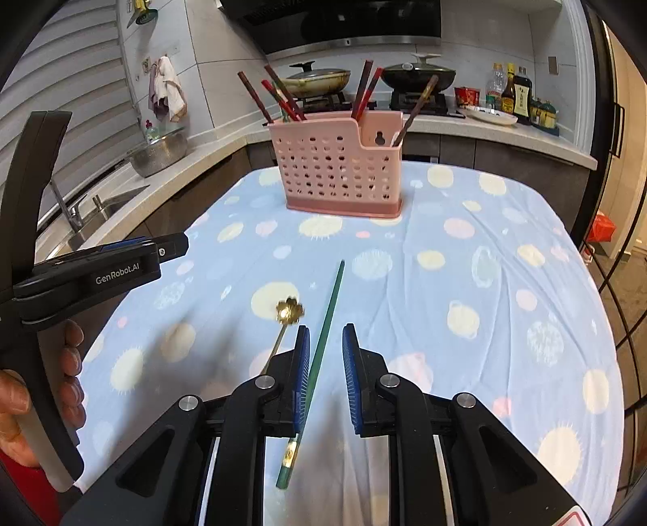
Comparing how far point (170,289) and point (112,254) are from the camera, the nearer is point (112,254).
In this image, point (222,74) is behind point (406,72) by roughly eleven centimetres.
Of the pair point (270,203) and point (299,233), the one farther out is point (270,203).
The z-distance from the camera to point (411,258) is twenty-eight centimetres.
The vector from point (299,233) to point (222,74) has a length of ninety-six centimetres.
